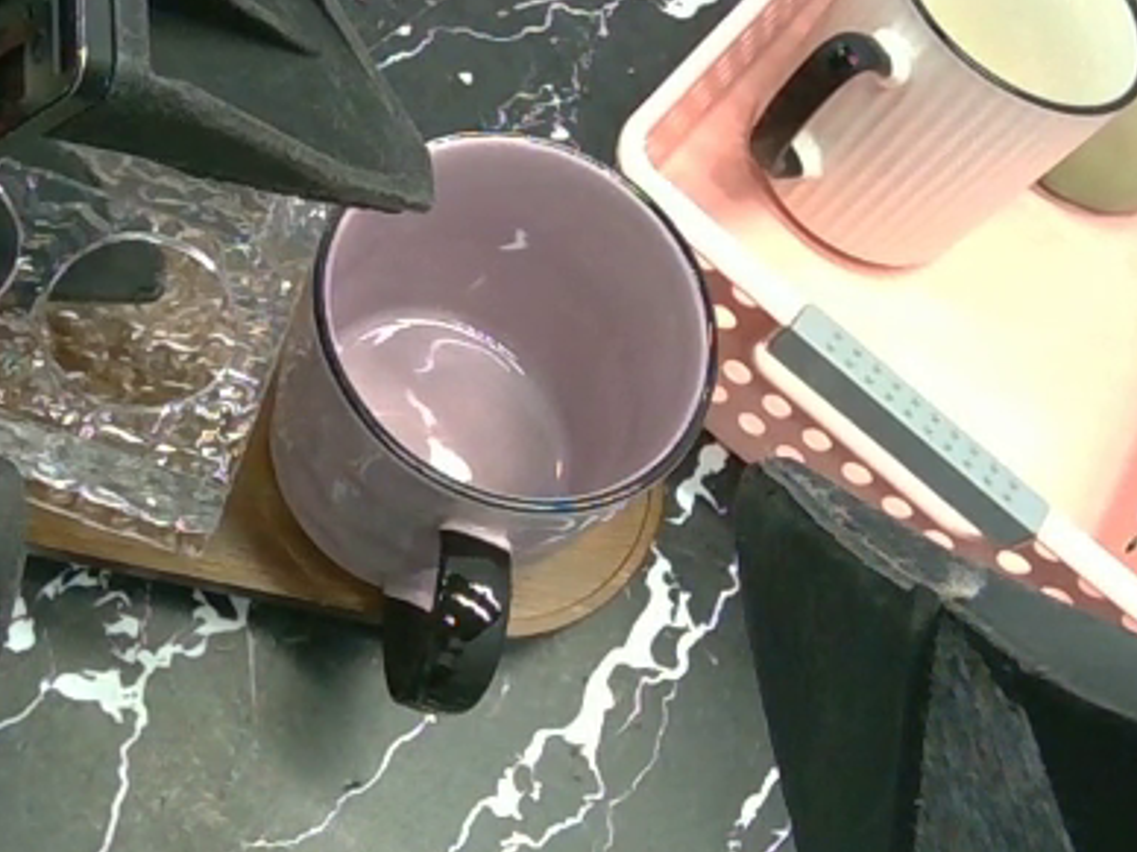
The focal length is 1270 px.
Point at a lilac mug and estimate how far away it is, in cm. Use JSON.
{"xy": [493, 393], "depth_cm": 34.5}
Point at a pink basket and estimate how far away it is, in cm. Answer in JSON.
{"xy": [1132, 352], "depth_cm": 45.8}
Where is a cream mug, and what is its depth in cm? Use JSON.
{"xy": [977, 71], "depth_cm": 35.4}
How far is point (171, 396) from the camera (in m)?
0.246
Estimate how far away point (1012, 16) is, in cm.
38.3
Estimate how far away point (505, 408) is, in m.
0.345
